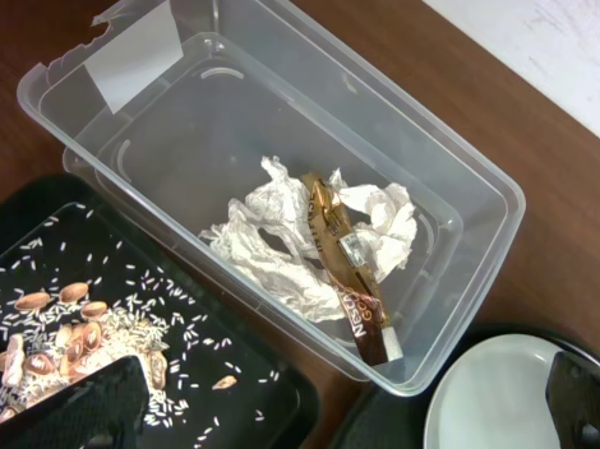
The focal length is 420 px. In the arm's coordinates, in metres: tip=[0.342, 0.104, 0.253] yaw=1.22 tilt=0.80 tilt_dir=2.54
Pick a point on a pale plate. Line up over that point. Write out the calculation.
Pale plate: pixel (490, 421)
Where the gripper would land: (269, 365)
Offset right in the image ~ 0.198 m
Offset up in the image ~ -0.047 m
Image right, in the arm's axes = (cos(yaw), sin(yaw)) = (cos(1.22), sin(1.22)) = (0.344, 0.939)
Image up, in the arm's axes = (-sin(yaw), cos(yaw)) = (-0.939, 0.344)
Move = offset right * image right + offset up * image up = 0.198 * (0.344, 0.939) + (-0.047) * (-0.939, 0.344) = (0.112, 0.170) m
Goal = tip + move = (0.342, 0.104) + (0.112, 0.170) = (0.454, 0.274) m
Distance to move = sqrt(0.112**2 + 0.170**2) = 0.204 m
Lined up already (within 0.02 m)? 0.204 >= 0.02, so no
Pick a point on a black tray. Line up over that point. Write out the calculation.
Black tray: pixel (56, 211)
Where the gripper would land: (269, 365)
Offset right in the image ~ -0.175 m
Offset up in the image ~ 0.116 m
Image right, in the arm's axes = (cos(yaw), sin(yaw)) = (cos(1.22), sin(1.22)) = (0.344, 0.939)
Image up, in the arm's axes = (-sin(yaw), cos(yaw)) = (-0.939, 0.344)
Move = offset right * image right + offset up * image up = -0.175 * (0.344, 0.939) + 0.116 * (-0.939, 0.344) = (-0.169, -0.124) m
Goal = tip + move = (0.342, 0.104) + (-0.169, -0.124) = (0.173, -0.020) m
Distance to move = sqrt((-0.169)**2 + (-0.124)**2) = 0.210 m
Lined up already (within 0.02 m)? 0.210 >= 0.02, so no
